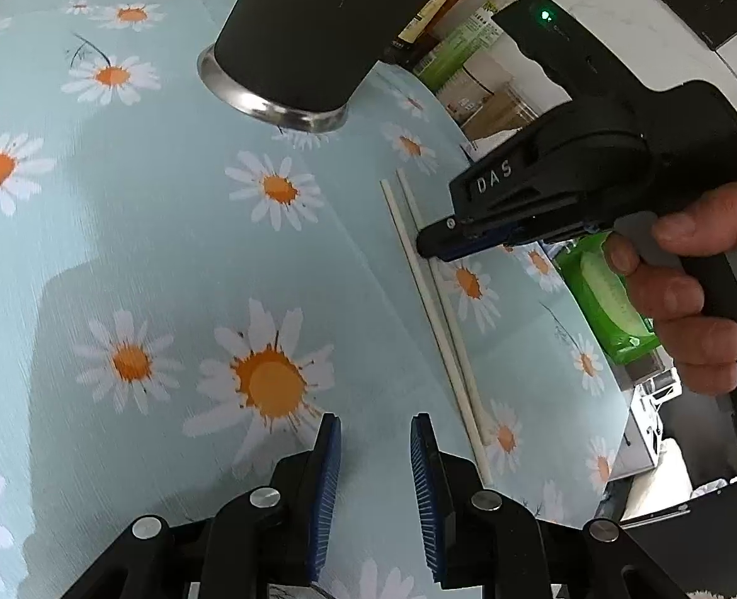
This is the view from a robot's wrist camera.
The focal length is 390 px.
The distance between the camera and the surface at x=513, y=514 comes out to 69 millimetres.
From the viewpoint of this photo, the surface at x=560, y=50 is 119 millimetres away.
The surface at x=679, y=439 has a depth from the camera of 1640 millimetres.
